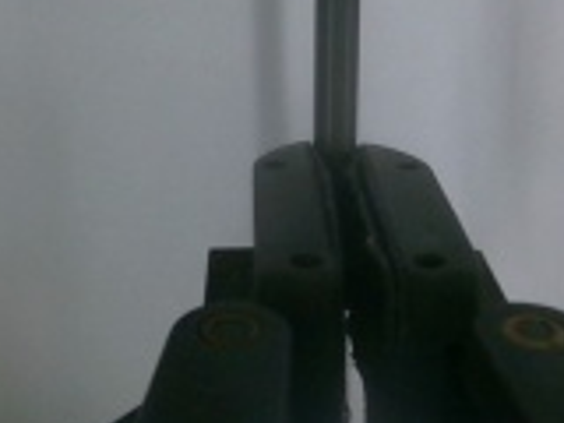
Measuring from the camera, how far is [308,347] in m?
0.076

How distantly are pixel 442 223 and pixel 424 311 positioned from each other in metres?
0.013

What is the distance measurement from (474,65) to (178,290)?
2.95 inches

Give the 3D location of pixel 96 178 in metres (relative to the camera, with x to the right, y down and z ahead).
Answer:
(-0.038, -0.007, 0.157)

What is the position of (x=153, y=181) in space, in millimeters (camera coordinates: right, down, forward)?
(-26, -6, 157)

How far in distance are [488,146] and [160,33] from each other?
0.227 feet

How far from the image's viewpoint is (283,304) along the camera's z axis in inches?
2.99

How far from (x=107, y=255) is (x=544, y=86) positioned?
9.4cm

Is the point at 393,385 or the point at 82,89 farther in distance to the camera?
the point at 82,89

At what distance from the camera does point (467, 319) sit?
0.074 meters

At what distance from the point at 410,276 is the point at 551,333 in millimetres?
13

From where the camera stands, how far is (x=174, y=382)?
63 millimetres

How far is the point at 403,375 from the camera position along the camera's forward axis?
0.076 metres

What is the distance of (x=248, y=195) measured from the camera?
0.510ft

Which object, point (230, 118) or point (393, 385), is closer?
point (393, 385)

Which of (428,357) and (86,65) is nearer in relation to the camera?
(428,357)

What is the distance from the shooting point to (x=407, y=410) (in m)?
0.077

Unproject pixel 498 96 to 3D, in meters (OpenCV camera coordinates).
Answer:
(0.042, -0.023, 0.150)

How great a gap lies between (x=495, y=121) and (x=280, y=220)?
80mm

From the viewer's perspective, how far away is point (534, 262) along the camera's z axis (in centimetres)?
15.3

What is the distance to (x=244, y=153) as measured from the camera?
0.155 metres
